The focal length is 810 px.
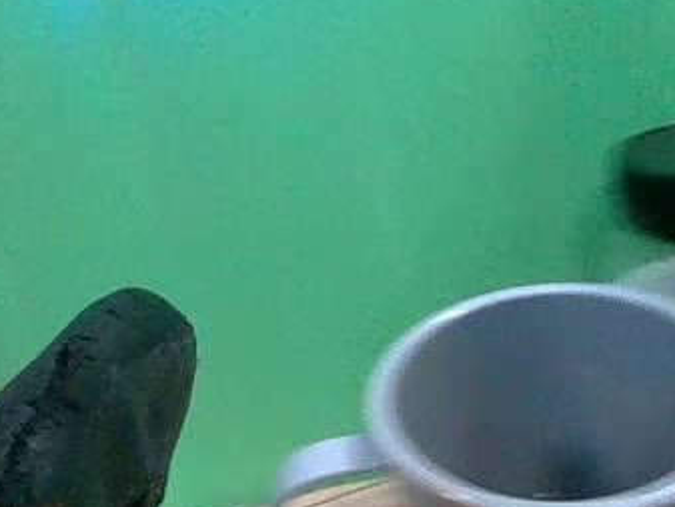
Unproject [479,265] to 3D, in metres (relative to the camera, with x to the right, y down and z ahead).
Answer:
(0.066, 0.006, 0.373)

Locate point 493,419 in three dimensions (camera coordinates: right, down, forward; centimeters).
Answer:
(4.3, 4.6, 21.9)

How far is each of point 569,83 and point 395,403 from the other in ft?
0.680

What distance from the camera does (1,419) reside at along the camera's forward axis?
7.3 cm

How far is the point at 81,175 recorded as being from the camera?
36.9cm

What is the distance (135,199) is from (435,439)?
211 mm

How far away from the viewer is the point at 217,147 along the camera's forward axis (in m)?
0.365

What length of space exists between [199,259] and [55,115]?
0.087 m

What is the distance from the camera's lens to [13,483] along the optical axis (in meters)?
0.066

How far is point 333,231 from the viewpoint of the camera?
1.220 ft

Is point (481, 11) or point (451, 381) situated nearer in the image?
point (451, 381)

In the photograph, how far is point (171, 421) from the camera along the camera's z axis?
0.095 meters

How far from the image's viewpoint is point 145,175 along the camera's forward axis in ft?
1.209

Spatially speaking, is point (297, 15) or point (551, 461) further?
point (297, 15)

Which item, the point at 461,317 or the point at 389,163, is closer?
the point at 461,317

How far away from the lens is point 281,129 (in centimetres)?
36.3

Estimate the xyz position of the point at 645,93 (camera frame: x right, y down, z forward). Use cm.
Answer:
(13.6, -7.1, 35.1)

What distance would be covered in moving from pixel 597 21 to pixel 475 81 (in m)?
0.058

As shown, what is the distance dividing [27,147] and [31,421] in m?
0.319

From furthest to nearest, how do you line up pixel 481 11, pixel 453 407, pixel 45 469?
pixel 481 11, pixel 453 407, pixel 45 469

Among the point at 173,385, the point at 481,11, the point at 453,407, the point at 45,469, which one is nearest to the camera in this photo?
the point at 45,469

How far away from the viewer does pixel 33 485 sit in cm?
6.7

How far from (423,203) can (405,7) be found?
8.6 centimetres
